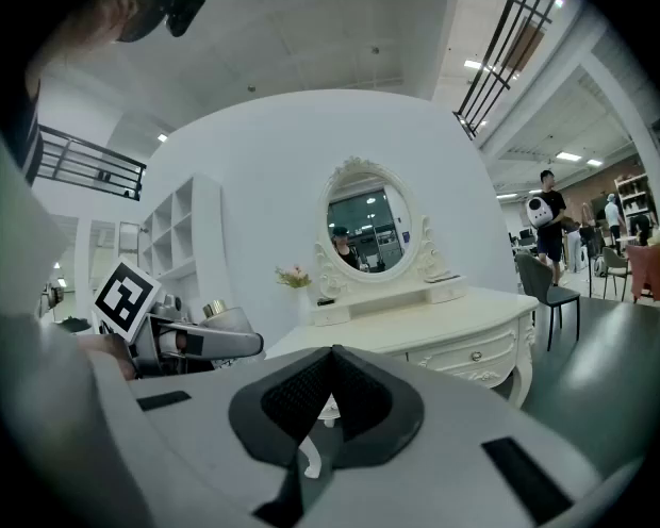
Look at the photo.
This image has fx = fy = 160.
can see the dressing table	true
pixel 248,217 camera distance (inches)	39.6
